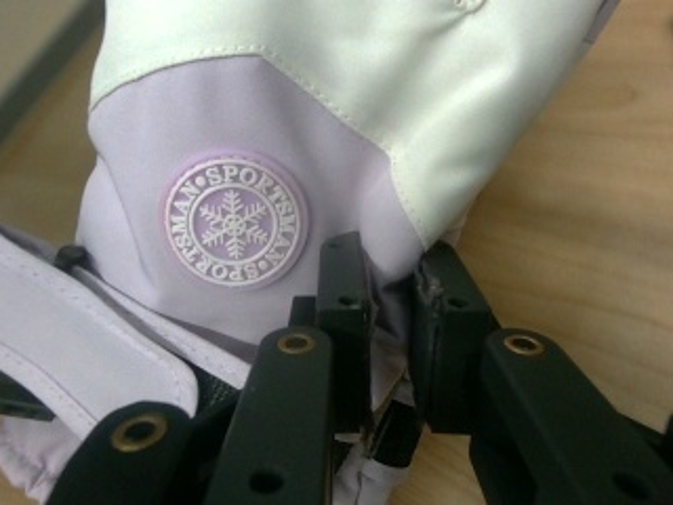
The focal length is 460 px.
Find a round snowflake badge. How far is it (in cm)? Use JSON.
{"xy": [234, 224], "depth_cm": 9.0}
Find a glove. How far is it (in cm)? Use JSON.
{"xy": [314, 64], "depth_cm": 8.1}
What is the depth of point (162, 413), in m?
0.06
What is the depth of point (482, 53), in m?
0.08
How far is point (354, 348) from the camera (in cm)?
7.6
